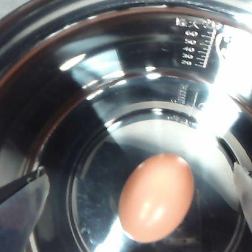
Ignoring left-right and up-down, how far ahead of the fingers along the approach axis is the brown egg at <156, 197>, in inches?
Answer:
0.8in
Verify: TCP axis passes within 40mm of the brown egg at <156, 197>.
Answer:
Yes
